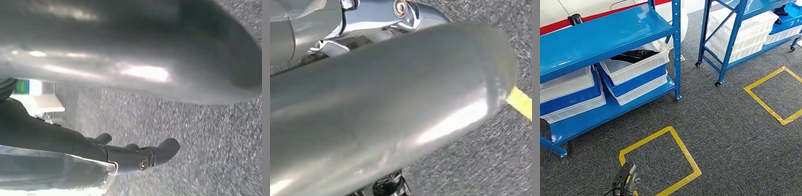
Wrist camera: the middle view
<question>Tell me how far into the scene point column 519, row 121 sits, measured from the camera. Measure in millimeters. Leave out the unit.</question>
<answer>646</answer>
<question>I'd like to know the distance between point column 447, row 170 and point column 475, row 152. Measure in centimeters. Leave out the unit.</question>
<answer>8.1</answer>
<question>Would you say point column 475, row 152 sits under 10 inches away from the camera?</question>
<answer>No.</answer>
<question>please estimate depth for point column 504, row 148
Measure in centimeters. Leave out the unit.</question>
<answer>67.0</answer>
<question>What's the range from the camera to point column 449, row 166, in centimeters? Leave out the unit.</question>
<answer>68.4</answer>
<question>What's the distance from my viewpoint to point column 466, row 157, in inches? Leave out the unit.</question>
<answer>26.6</answer>
